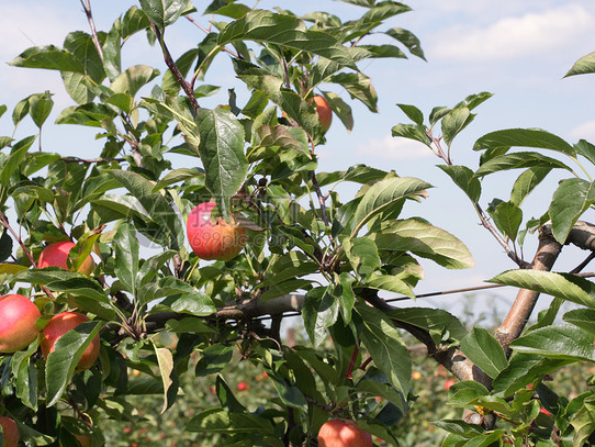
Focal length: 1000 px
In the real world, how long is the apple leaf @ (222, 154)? 9.4 centimeters.
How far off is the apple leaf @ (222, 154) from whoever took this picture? 87.6 centimeters.
